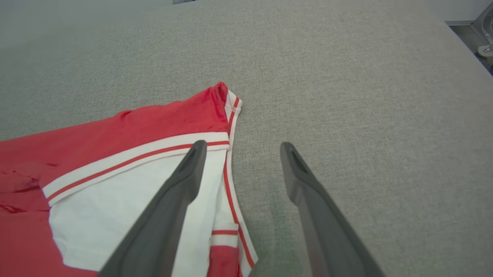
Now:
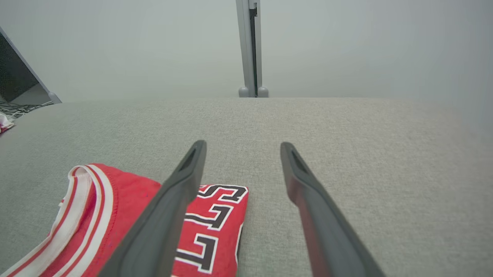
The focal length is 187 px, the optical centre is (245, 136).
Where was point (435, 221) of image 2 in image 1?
[350, 100]
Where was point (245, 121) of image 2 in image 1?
[161, 33]
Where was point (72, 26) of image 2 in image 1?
out of view
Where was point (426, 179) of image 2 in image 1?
[349, 61]
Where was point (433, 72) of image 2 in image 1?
out of view
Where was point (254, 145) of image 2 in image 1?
[171, 58]
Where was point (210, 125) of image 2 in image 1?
[121, 46]
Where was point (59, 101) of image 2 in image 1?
out of view
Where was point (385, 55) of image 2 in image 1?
out of view
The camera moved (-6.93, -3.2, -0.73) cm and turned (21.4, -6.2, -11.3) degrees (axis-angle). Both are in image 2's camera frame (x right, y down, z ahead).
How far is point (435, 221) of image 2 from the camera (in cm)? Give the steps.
In image 1: (350, 100)
Lens distortion: too large to triangulate
Estimated depth ≈ 18.0 cm
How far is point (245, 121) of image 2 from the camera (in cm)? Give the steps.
In image 1: (161, 33)
Lens distortion: small
With the camera's turn undone = (161, 33) rotated by (-21.4, 6.2, 11.3) degrees = (205, 103)
Parallax in x = 205 − 245 = -40 px
Pixels from centre = 205 − 245 = -40 px
Depth = (focal length × move right − pixels from centre × move ahead) / parallax = (187 × (-6.93) − (-40) × (-0.73)) / (-40) = (-1295.91 − 29.2) / (-40) = -1325.11 / (-40) = 33.1 cm
